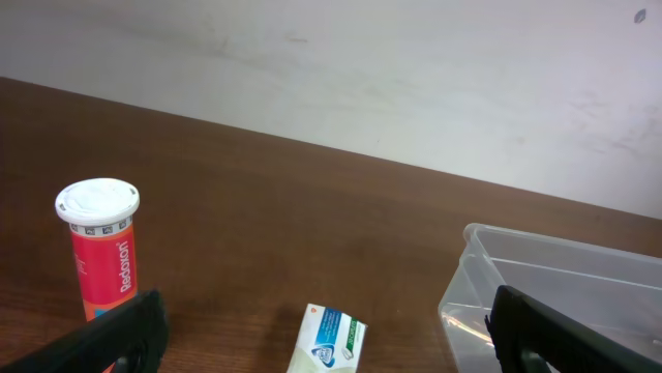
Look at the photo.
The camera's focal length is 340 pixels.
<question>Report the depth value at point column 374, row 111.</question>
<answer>60.6 cm.</answer>
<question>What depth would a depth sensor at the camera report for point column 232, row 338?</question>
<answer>26.3 cm.</answer>
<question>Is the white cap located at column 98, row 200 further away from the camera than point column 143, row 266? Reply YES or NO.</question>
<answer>NO.</answer>
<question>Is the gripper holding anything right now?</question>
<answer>No, nothing is held between the gripper fingers.</answer>
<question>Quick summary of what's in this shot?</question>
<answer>A red tube with a white lid, a small white and blue carton and a clear plastic bin sit on a dark brown wooden table against a pale wall, with black gripper fingers at the bottom edges.</answer>
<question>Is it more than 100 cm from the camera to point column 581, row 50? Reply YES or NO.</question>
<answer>NO.</answer>
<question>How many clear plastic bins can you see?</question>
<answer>There is one clear plastic bin.</answer>
